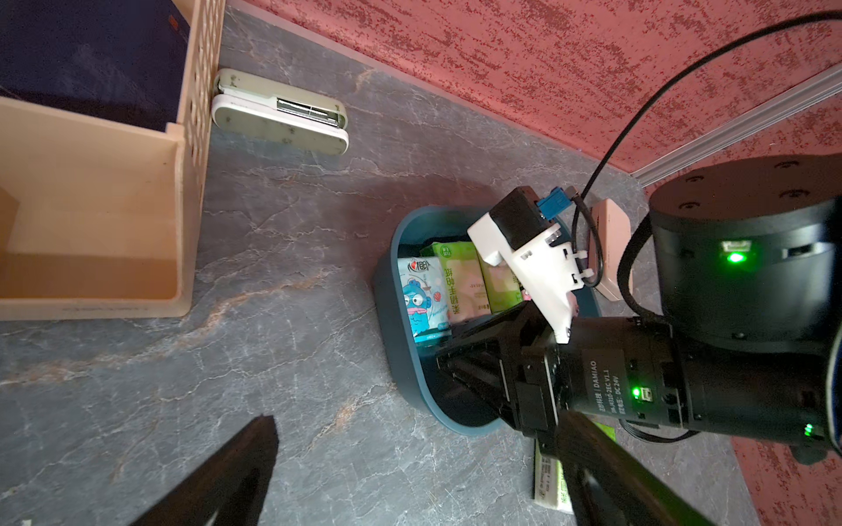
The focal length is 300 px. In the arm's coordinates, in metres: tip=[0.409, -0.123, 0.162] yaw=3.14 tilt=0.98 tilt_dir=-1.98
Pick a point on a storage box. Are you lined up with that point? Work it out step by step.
Storage box: at (103, 183)
Spot straight below the gripper: (312, 410)
Error right in the image ~ -0.130 m
Error up in the image ~ 0.105 m
Image right, in the arm's axes = (cos(yaw), sin(yaw)) = (cos(3.14), sin(3.14)) = (-1.000, 0.002)
Image up, in the arm's axes = (-sin(yaw), cos(yaw)) = (-0.002, -1.000)
Move = error right * image right + error up * image up = -0.130 * (-1.000, 0.002) + 0.105 * (-0.002, -1.000) = (0.130, -0.105) m
Target = tip + move = (0.409, -0.123) + (0.130, -0.105) = (0.539, -0.228) m
Length of the move = sqrt(0.130**2 + (-0.105)**2) = 0.167 m
Lined up (within 0.02 m)? 0.167 >= 0.02, so no
